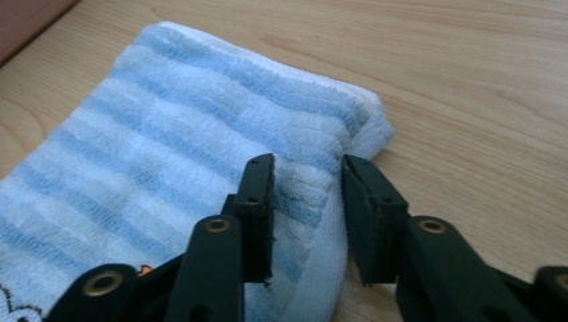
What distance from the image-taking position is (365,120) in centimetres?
9.4

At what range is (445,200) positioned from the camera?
10.6 centimetres

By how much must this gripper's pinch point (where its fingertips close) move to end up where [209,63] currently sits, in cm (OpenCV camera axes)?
(-4.1, -4.8, 1.3)

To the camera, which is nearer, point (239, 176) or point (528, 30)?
point (239, 176)

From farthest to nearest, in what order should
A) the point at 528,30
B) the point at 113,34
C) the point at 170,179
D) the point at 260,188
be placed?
the point at 113,34
the point at 528,30
the point at 170,179
the point at 260,188

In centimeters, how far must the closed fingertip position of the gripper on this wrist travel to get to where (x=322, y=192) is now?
3.0

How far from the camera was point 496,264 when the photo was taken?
9.4cm

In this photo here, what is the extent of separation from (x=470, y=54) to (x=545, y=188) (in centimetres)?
6.9

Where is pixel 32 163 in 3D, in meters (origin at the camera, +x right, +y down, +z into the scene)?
(-0.087, 0.001, 0.100)

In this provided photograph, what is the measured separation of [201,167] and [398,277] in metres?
0.07

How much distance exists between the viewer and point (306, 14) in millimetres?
167

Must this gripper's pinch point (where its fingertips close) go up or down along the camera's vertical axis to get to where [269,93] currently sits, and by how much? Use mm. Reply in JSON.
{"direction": "up", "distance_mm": 30}

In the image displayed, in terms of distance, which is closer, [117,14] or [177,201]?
[177,201]

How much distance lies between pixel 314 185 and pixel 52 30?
0.23 m

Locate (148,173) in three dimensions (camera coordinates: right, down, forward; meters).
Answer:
(-0.044, 0.004, 0.095)

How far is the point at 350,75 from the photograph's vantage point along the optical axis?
0.14 m

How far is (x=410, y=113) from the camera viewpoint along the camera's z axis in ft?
0.41

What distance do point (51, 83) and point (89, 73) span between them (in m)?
0.02

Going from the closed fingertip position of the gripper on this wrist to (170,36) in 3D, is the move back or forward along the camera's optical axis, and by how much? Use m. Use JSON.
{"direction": "forward", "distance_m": 0.019}

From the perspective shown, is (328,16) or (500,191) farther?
(328,16)

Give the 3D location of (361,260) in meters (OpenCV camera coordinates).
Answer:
(0.020, 0.026, 0.074)

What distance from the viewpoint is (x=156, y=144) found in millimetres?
100

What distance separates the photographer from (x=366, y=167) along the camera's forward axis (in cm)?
8.2

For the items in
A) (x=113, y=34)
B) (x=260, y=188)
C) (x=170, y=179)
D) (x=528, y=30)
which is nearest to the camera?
(x=260, y=188)

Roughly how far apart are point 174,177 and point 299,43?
10.2 centimetres

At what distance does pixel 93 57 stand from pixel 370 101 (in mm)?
173

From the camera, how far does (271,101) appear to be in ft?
0.33
